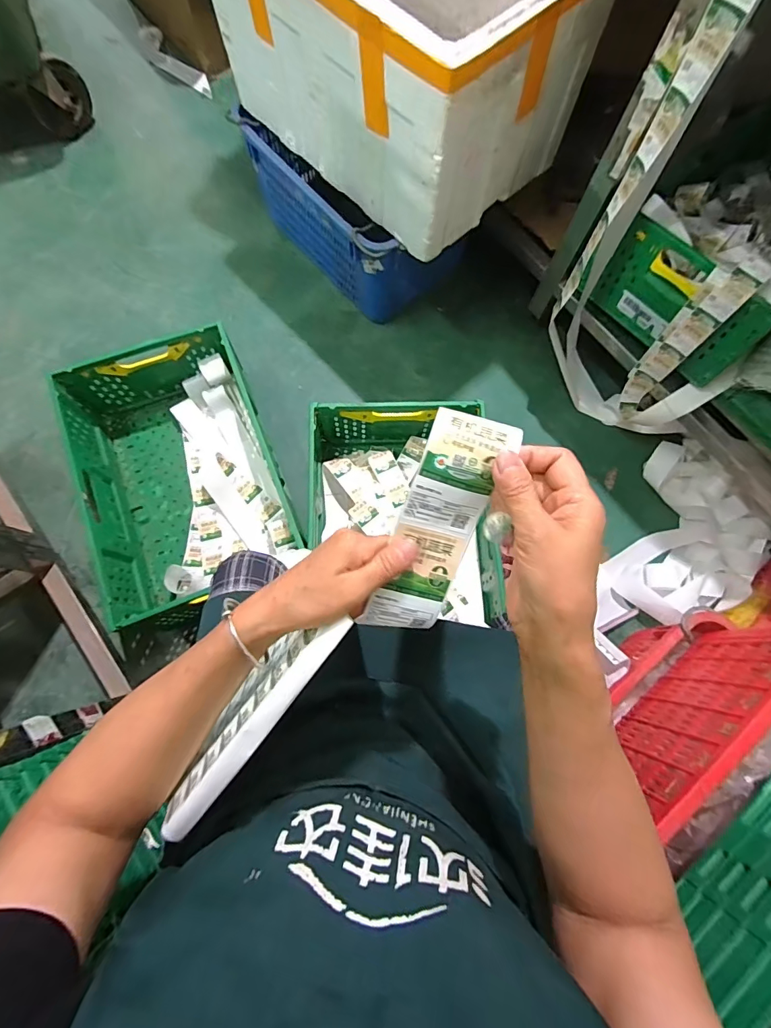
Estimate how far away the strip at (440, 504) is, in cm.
30.9
